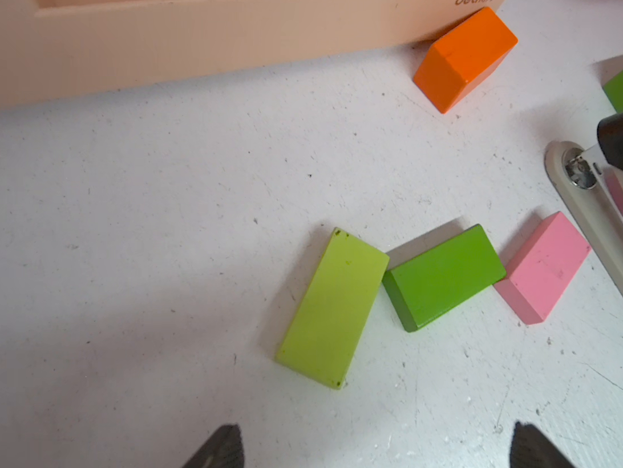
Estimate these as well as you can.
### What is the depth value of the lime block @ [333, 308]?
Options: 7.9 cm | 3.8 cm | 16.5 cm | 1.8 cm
16.5 cm

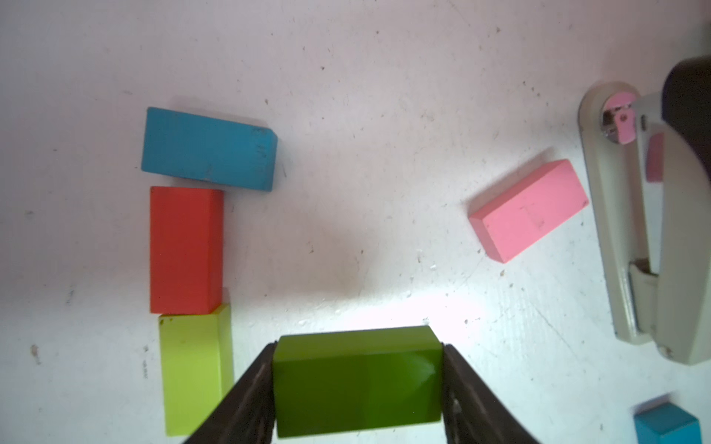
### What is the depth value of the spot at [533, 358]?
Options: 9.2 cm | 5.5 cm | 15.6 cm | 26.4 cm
15.6 cm

